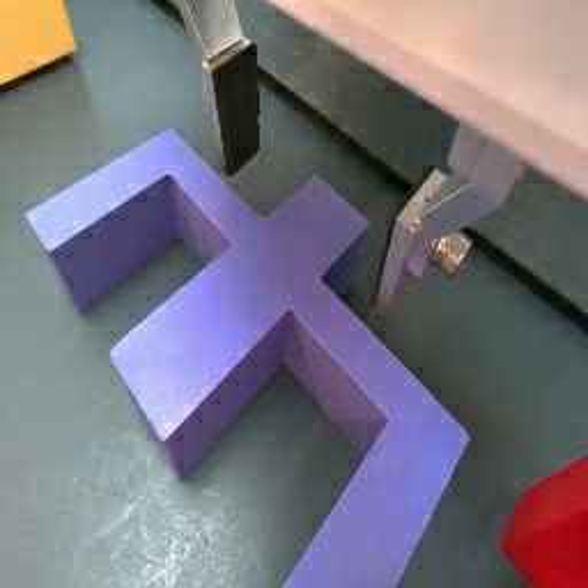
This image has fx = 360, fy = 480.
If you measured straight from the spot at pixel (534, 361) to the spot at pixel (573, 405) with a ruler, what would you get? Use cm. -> 1.9 centimetres
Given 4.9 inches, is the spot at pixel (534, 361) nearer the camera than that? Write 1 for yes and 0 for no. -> 0
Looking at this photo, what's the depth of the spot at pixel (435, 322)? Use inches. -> 6.5 inches
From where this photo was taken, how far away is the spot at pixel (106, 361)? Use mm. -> 144 millimetres
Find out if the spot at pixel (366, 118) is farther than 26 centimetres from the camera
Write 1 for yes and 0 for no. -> 0
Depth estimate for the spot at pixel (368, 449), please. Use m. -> 0.128 metres
